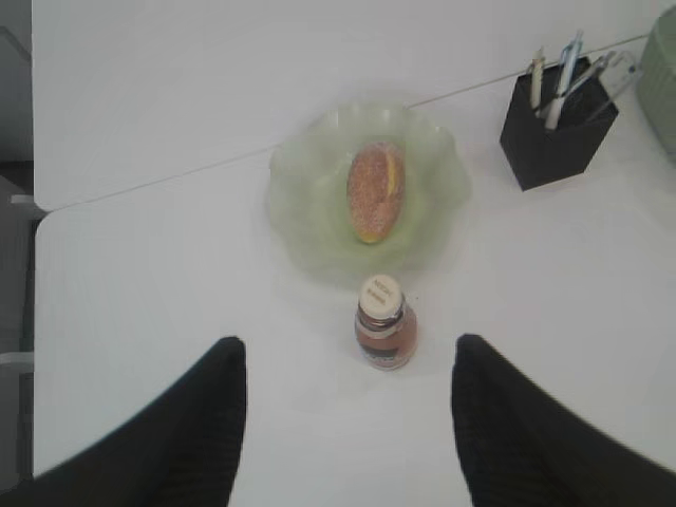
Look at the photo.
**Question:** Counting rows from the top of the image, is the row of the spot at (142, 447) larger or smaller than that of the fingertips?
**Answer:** larger

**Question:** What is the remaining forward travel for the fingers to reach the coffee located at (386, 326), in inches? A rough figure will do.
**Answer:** 10 inches

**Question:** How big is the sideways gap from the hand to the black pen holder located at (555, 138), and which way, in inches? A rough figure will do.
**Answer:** right by 8 inches

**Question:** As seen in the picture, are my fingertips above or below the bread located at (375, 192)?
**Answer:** below

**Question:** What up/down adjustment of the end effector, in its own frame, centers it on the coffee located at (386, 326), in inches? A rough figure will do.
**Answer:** down by 6 inches

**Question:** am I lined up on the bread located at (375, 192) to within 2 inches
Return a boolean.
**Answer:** false

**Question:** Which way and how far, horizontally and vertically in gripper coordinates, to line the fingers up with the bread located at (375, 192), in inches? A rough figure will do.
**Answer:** right by 1 inch; down by 3 inches

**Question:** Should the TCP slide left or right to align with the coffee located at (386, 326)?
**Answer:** right

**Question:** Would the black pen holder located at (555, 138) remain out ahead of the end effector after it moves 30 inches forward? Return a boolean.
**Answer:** false

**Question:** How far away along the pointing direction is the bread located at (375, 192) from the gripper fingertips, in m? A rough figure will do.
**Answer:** 0.42 metres

